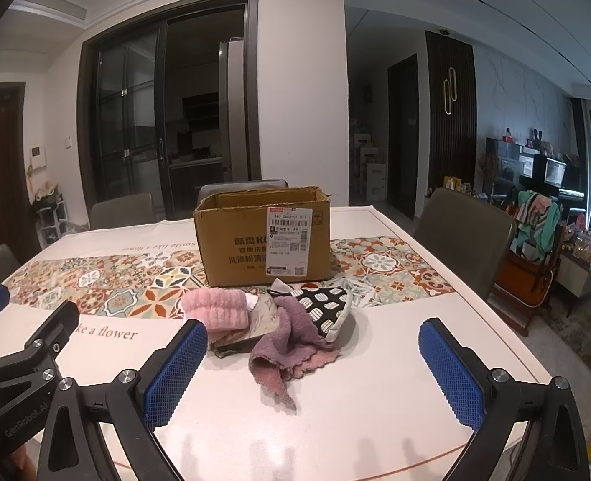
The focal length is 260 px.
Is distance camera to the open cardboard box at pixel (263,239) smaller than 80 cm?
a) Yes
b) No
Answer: a) Yes
